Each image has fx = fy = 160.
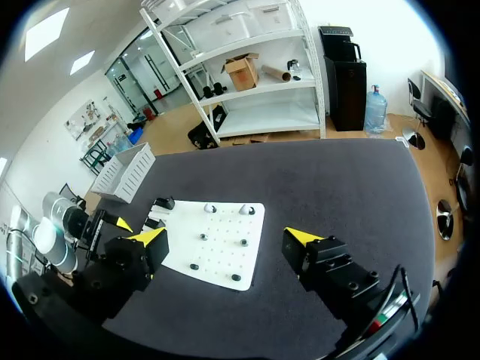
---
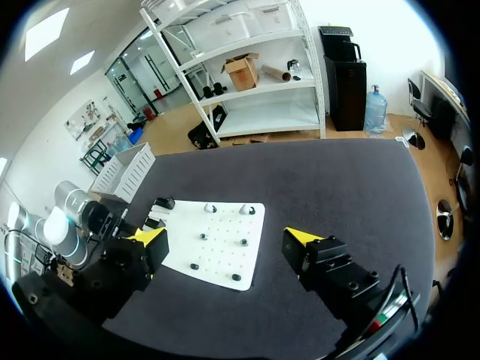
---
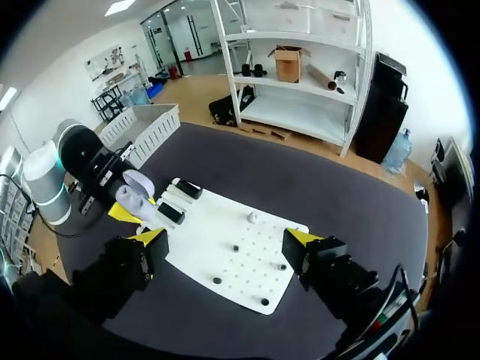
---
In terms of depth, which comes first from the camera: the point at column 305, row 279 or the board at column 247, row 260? point at column 305, row 279
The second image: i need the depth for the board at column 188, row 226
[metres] 0.31
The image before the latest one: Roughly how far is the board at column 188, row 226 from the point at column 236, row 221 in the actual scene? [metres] 0.11
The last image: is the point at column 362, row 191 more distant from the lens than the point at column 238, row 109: no
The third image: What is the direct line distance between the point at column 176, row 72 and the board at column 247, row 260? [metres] 4.49
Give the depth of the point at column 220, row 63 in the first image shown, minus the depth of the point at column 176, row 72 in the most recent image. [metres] -1.85
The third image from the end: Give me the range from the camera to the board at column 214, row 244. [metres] 0.27
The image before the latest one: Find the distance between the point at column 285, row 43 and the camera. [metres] 1.07
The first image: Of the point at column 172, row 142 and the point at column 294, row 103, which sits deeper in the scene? point at column 172, row 142
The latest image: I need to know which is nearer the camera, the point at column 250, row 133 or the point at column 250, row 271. point at column 250, row 271
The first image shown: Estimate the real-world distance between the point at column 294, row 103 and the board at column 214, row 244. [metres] 1.79
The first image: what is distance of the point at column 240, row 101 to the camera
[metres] 1.82
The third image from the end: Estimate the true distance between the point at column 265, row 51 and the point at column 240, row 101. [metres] 0.75
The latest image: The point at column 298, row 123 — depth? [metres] 1.38
